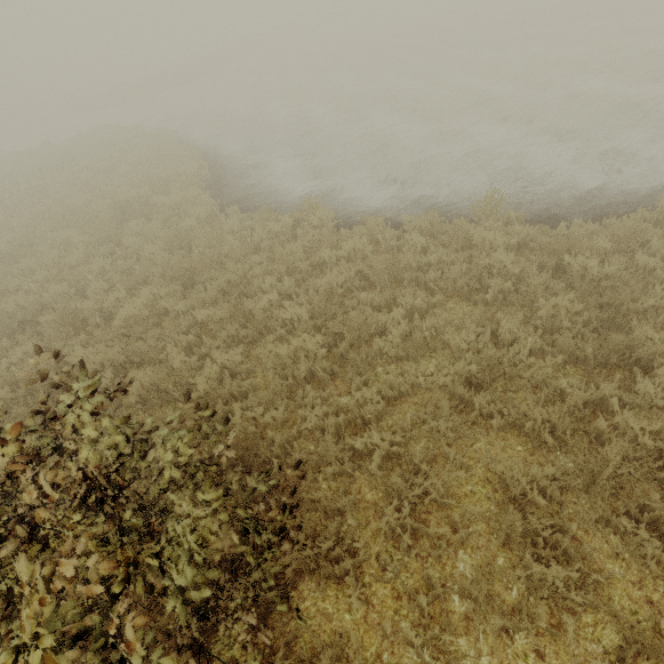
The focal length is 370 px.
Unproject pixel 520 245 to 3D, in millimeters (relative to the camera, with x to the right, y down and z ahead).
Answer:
(3429, -1579, 6548)

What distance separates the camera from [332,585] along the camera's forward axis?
3.63 meters

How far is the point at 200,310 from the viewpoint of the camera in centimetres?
700

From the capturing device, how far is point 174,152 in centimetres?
1705

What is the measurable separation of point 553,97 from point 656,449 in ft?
45.3

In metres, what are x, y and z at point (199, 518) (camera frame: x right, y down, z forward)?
(-0.87, 1.22, 2.45)

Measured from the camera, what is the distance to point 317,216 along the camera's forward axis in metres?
8.16

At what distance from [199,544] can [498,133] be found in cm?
1338

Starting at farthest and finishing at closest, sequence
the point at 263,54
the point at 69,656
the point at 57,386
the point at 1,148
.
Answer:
the point at 263,54 → the point at 1,148 → the point at 57,386 → the point at 69,656

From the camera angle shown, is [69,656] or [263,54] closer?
[69,656]

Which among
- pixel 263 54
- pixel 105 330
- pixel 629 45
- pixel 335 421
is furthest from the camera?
pixel 263 54

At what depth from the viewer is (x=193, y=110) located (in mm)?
26592

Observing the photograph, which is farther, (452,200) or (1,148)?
(1,148)

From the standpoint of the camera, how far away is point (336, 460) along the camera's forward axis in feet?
14.3

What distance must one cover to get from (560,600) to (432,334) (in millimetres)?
3370

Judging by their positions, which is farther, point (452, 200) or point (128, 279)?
point (452, 200)

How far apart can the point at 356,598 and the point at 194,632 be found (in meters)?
1.35

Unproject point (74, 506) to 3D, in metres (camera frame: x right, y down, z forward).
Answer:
(-1.48, 1.01, 2.16)

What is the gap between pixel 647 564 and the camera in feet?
9.91

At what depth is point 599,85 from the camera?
41.5 ft
